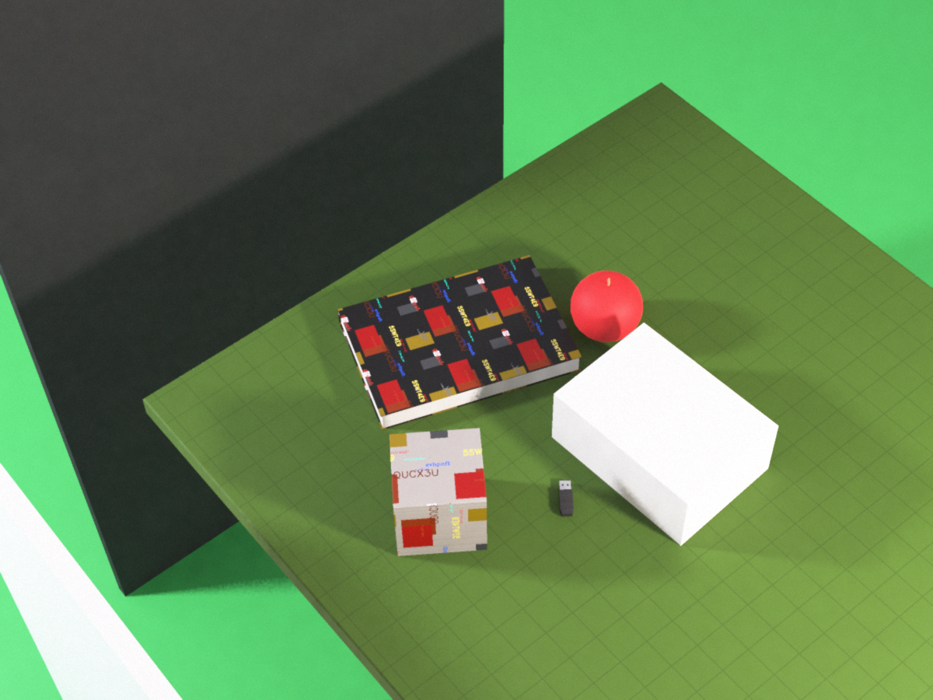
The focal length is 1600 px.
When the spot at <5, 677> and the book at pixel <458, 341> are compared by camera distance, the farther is the spot at <5, 677>.
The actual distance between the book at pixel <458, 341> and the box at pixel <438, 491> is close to 0.25 meters.
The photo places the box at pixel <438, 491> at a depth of 1.57 meters.
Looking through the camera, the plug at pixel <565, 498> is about 1.67 meters away.
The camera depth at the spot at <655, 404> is 1.65 meters.
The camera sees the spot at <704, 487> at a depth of 1.59 meters.
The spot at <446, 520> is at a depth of 1.59 meters.
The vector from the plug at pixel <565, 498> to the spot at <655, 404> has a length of 0.14 meters.
